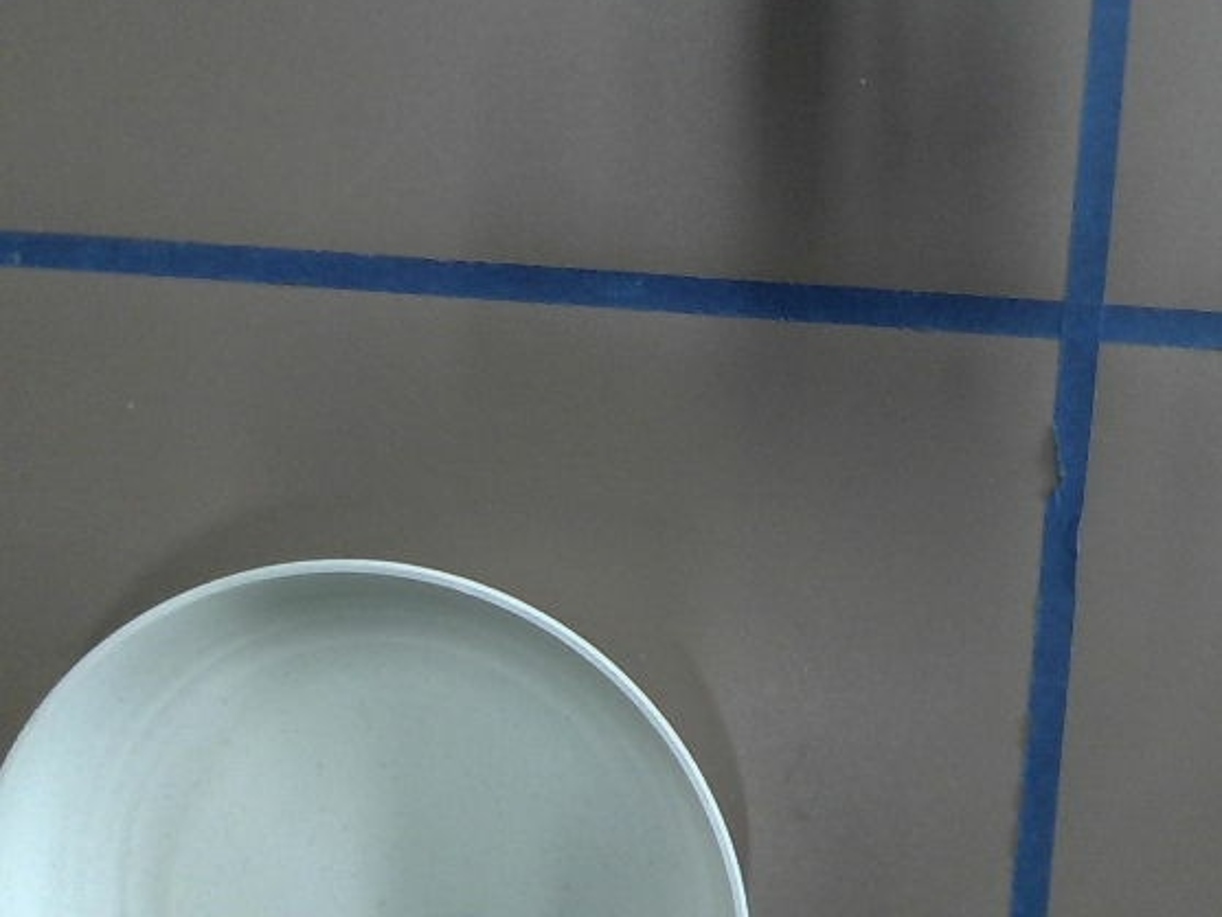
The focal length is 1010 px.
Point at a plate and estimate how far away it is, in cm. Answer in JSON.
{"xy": [310, 740], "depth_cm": 27.7}
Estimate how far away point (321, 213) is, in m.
0.273
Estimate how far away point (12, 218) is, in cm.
27.7
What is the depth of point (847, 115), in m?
0.266
